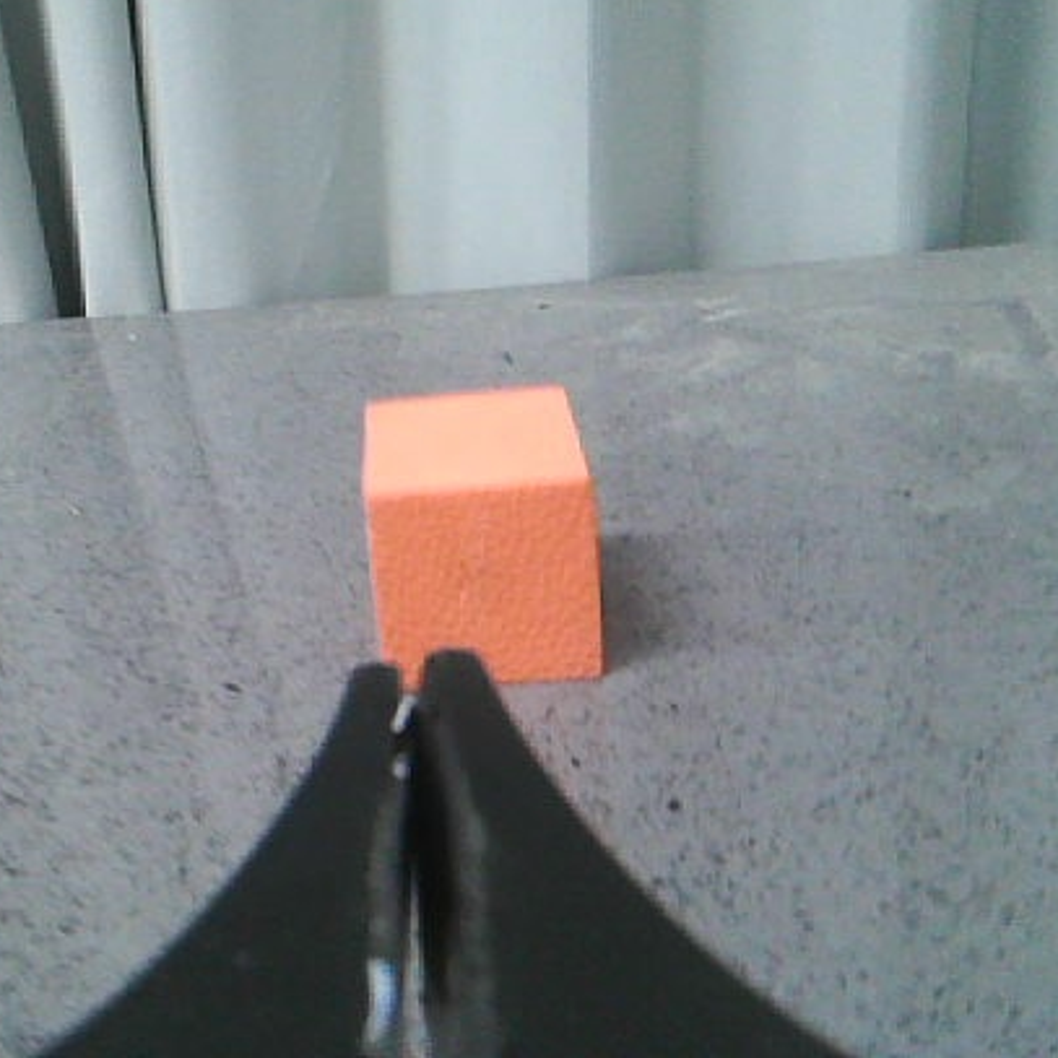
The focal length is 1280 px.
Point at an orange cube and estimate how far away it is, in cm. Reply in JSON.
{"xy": [479, 497], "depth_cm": 32.1}
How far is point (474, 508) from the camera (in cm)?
32.2
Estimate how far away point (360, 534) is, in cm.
43.4
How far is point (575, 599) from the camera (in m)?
0.333
